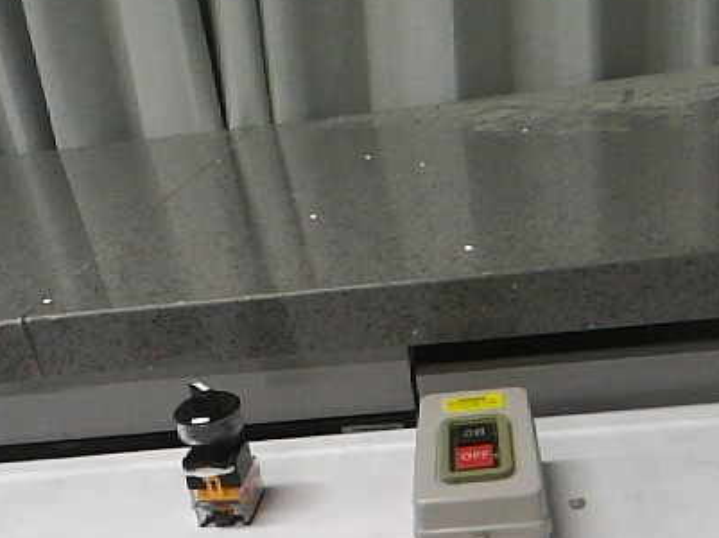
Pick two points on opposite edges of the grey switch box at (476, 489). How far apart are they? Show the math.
Physical size: about 5.5 cm
Edge pixels: (415, 495), (541, 483)
Apparent size = sqrt((541 - 415)^2 + (495 - 483)^2) = 127 px
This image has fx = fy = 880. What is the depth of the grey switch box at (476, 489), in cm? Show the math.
Distance from the camera = focal length * physical size / apparent size = 880 * 5.5 / 127 = 38.1 cm
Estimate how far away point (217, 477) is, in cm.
45.8
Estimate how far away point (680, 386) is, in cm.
51.7
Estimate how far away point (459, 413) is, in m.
0.445
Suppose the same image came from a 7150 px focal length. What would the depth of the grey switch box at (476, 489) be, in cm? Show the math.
Distance from the camera = focal length * physical size / apparent size = 7150 * 5.5 / 127 = 309.6 cm
